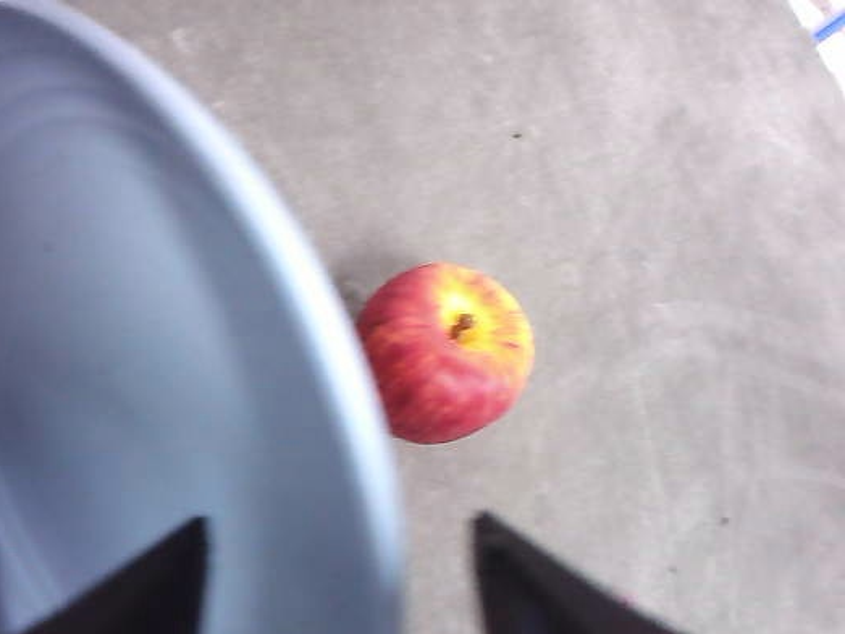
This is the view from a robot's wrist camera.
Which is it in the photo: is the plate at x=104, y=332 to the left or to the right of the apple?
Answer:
left
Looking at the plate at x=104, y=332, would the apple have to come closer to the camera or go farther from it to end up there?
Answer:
closer
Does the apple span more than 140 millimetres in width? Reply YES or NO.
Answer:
NO
